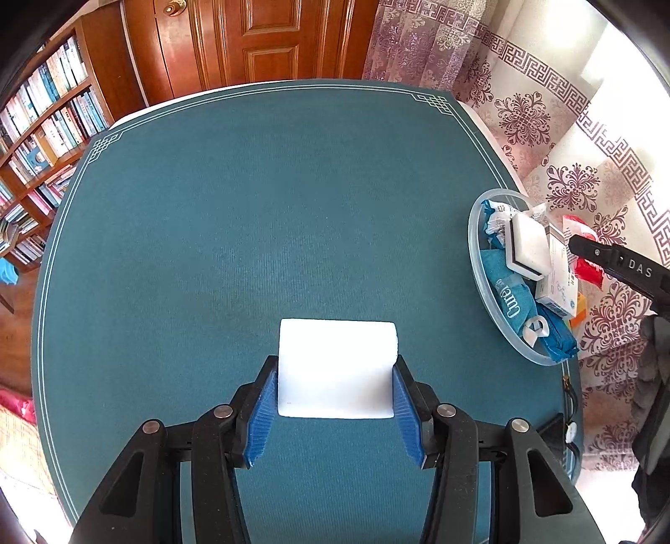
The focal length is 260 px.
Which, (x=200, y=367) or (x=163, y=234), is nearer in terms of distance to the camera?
(x=200, y=367)

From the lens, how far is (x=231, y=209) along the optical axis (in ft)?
0.811

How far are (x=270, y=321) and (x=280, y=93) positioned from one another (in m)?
0.373

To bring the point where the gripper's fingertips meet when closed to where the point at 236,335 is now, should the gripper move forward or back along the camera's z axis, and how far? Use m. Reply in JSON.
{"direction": "forward", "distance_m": 0.078}

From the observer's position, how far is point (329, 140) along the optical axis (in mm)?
294

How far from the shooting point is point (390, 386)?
0.107m

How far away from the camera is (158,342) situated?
19.6cm

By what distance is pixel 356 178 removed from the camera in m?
0.277

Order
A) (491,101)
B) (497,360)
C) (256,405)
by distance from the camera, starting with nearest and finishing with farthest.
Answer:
(256,405), (497,360), (491,101)

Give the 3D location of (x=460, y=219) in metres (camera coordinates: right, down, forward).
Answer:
(0.149, -0.090, 0.276)

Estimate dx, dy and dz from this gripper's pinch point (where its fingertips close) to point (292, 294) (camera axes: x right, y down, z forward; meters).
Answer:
(-0.039, -0.034, 0.096)

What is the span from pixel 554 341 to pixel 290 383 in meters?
0.253

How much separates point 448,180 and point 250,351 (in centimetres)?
31.1

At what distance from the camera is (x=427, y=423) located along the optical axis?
2.78 inches

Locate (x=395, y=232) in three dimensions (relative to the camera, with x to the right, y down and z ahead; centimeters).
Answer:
(6.1, -6.4, 25.8)

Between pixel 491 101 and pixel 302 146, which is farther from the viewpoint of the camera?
pixel 491 101

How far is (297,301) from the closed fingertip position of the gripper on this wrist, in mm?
104

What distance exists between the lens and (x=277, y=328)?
0.706ft

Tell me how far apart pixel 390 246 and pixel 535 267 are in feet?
0.489

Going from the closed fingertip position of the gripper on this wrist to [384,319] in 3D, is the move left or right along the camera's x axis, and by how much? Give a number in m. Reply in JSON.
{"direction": "right", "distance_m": 0.043}

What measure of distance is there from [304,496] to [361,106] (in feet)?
1.649

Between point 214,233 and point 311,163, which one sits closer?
point 214,233

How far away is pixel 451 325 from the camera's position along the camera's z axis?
233 millimetres

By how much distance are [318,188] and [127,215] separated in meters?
0.245

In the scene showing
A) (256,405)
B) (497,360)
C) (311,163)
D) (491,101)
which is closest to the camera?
(256,405)

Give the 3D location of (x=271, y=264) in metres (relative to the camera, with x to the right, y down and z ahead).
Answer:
(-0.061, -0.027, 0.233)

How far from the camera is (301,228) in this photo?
0.247 m
